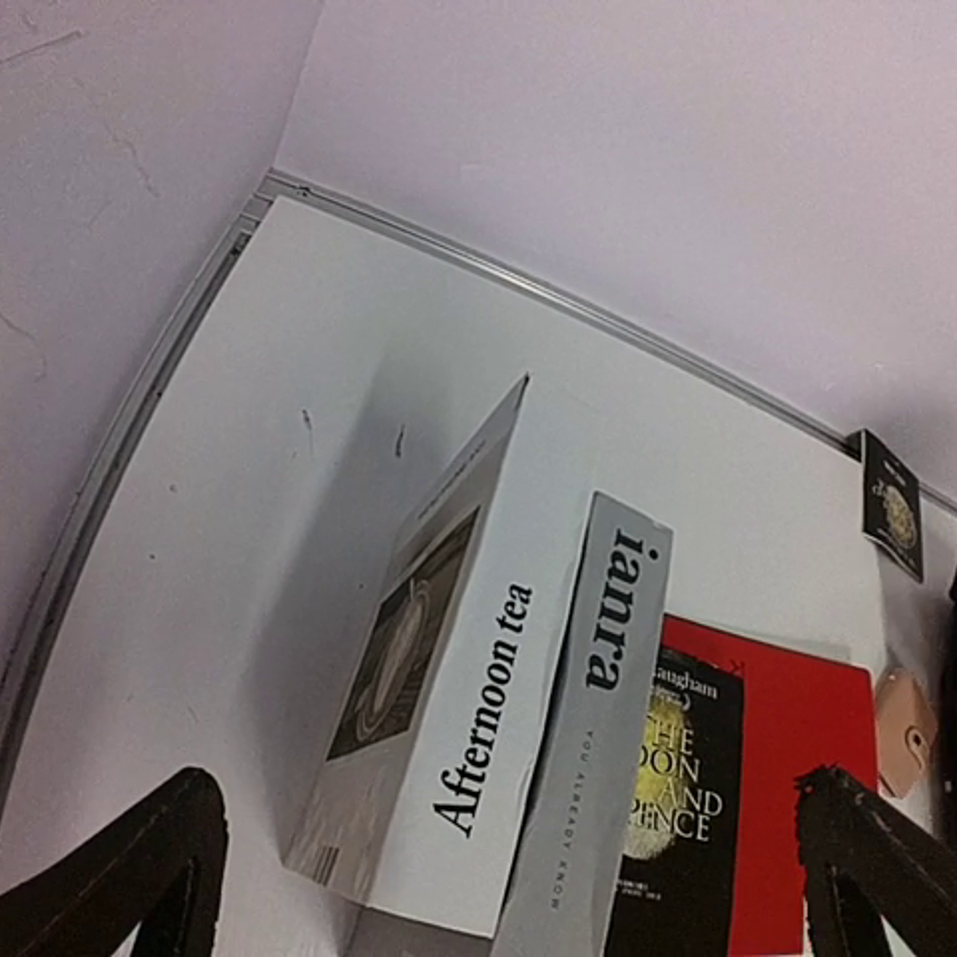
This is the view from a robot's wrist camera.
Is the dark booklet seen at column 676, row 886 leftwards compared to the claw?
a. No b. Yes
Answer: a
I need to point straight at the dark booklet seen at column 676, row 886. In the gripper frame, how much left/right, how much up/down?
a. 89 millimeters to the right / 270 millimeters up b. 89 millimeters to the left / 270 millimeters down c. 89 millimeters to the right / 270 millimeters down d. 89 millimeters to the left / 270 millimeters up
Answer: c
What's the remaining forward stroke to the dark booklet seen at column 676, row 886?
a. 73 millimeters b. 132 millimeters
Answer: b
